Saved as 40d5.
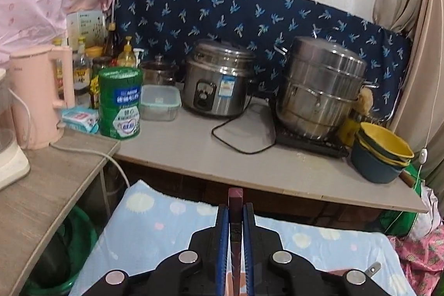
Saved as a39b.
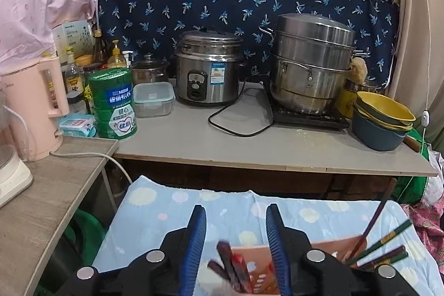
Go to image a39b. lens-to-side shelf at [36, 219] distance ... 323 mm
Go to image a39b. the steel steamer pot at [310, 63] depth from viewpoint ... 674 mm
